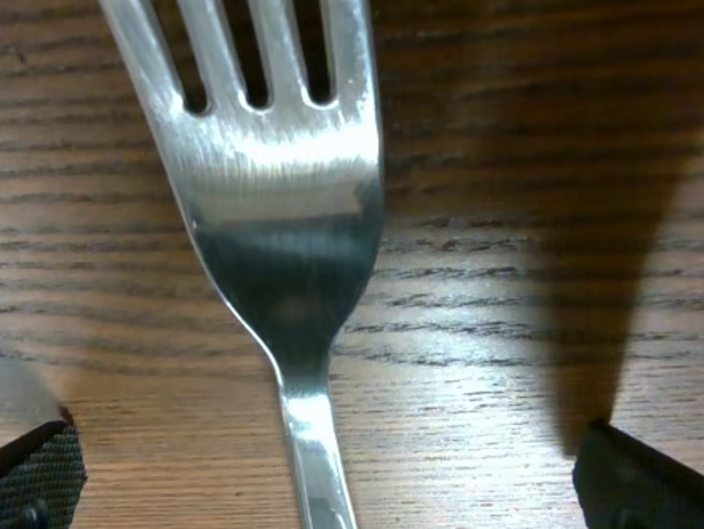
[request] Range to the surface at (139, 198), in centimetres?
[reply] 6.7 cm
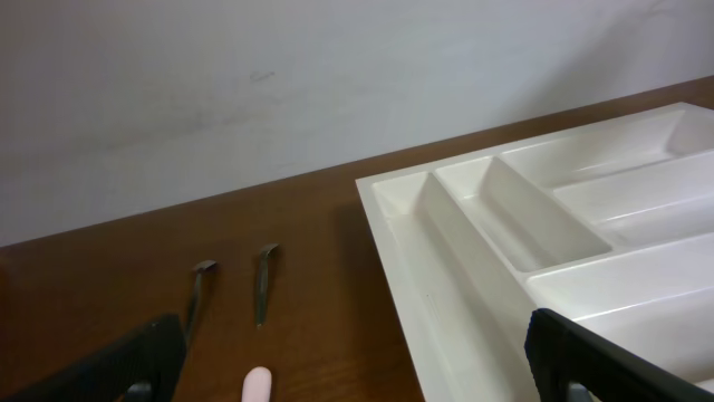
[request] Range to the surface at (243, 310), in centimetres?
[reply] 35.7 cm
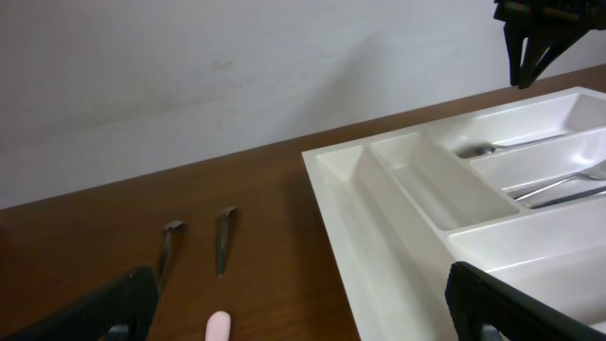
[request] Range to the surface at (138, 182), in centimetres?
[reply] 57.9 cm
